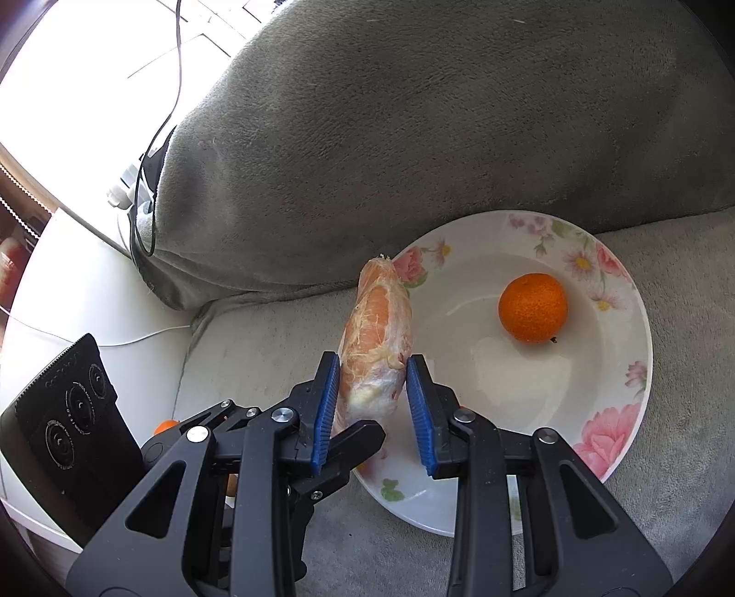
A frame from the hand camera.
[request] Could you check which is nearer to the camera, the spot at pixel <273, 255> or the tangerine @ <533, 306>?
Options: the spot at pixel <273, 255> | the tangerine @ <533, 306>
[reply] the tangerine @ <533, 306>
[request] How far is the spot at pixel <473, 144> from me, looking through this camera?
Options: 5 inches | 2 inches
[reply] 5 inches
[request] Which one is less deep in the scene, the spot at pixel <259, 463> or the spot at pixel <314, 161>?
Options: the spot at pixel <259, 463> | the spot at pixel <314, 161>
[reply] the spot at pixel <259, 463>
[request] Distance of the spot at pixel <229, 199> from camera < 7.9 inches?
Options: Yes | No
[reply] Yes
